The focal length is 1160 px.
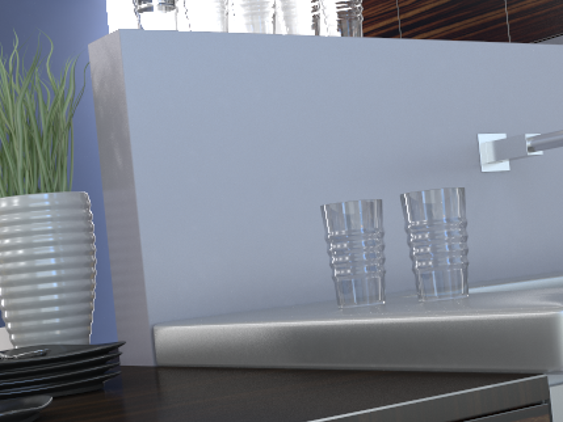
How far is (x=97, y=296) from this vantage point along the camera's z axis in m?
8.38

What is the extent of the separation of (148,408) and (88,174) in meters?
7.55

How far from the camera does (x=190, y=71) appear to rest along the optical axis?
1.60 m

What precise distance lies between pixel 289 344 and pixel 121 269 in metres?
0.41

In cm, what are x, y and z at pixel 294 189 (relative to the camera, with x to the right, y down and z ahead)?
(2, -3, 167)

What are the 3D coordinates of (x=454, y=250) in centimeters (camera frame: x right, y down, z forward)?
(18, 4, 123)

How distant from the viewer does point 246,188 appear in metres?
1.63

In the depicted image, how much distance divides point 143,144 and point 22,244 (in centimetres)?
22

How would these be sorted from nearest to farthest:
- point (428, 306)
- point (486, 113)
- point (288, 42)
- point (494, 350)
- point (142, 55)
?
point (494, 350) < point (428, 306) < point (142, 55) < point (288, 42) < point (486, 113)

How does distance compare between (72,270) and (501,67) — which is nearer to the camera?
(72,270)

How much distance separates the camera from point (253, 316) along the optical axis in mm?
1373

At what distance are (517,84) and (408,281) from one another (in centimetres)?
41

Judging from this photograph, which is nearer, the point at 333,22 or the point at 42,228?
the point at 42,228

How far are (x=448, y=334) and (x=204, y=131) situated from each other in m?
0.66

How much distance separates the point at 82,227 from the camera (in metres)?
1.63

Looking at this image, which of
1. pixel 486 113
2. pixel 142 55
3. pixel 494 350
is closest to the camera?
pixel 494 350

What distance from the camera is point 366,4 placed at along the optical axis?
6.47 meters

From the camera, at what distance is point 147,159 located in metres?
1.55

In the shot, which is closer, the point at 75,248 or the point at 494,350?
the point at 494,350

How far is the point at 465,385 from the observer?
0.92 metres

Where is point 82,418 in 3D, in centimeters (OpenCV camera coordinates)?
(-17, 18, 98)

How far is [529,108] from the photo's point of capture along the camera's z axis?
1.95 metres

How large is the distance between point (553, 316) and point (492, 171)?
0.98 m
